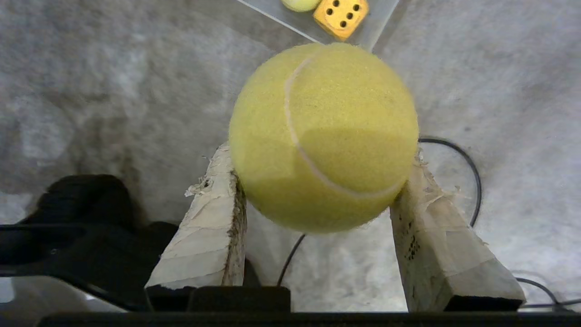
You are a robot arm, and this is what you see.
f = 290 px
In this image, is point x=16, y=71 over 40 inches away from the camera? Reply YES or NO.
NO
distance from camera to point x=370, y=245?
19.6 inches
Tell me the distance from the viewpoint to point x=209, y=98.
16.7 inches
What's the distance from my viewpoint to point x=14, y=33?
16.1 inches
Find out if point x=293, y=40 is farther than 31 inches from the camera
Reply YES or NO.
NO
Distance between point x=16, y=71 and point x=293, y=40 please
16.1 inches
